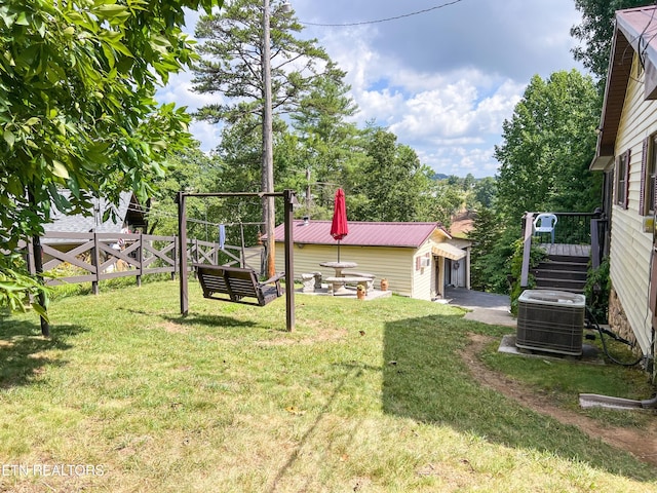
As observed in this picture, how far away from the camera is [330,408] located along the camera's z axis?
3738 millimetres

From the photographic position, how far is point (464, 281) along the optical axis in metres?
25.1

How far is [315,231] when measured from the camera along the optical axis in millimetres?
18062

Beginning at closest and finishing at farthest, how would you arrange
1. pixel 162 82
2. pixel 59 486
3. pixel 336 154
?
pixel 59 486, pixel 162 82, pixel 336 154

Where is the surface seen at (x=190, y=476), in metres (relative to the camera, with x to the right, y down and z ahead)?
(-0.91, 1.51, 2.65)

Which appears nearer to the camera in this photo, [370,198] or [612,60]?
[612,60]

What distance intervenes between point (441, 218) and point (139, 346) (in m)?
38.0

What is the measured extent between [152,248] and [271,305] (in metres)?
4.87

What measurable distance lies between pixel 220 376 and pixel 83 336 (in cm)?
266

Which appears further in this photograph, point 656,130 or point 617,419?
point 656,130

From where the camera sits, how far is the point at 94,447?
2945 millimetres

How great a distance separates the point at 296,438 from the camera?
3.19 m

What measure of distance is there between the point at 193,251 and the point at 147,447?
37.7ft

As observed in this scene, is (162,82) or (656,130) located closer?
(162,82)

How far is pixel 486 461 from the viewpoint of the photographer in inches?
115

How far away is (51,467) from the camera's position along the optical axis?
8.89ft

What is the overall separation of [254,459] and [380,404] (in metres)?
1.44

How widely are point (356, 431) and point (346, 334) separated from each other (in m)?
3.36

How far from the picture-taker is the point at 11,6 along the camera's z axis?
161 centimetres

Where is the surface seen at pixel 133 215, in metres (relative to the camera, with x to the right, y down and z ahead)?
(-11.96, -1.92, 24.72)

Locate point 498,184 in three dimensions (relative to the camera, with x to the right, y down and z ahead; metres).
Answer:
(10.43, -3.81, 24.70)

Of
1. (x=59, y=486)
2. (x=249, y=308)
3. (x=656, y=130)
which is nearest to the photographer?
(x=59, y=486)

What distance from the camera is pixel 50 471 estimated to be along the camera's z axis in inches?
105
